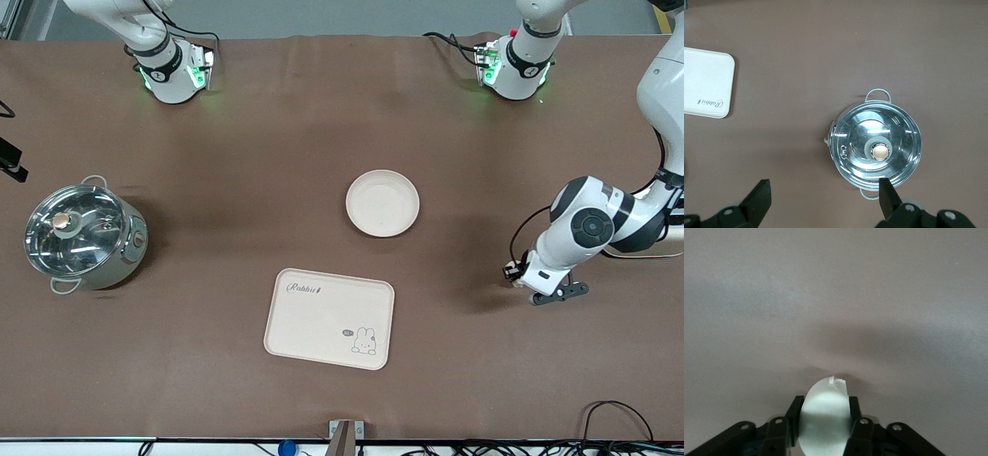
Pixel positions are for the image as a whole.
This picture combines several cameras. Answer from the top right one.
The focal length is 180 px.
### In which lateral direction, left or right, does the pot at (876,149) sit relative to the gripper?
Right

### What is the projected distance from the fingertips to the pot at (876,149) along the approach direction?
Approx. 10.7in

